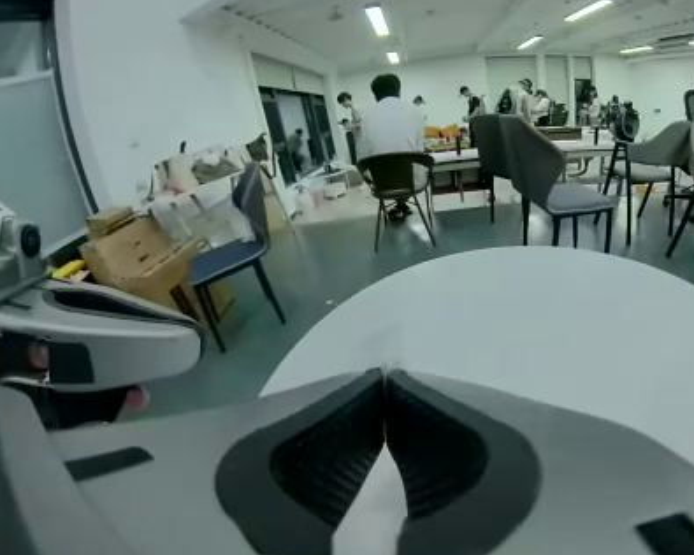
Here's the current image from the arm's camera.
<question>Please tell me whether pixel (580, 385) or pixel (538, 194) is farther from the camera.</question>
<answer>pixel (538, 194)</answer>
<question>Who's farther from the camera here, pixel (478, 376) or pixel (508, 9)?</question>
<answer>pixel (508, 9)</answer>
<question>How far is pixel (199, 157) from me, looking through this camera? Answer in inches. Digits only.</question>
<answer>68.0</answer>
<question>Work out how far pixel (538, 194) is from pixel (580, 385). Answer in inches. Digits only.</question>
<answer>42.1</answer>
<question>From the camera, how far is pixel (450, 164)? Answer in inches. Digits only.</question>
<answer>78.6</answer>
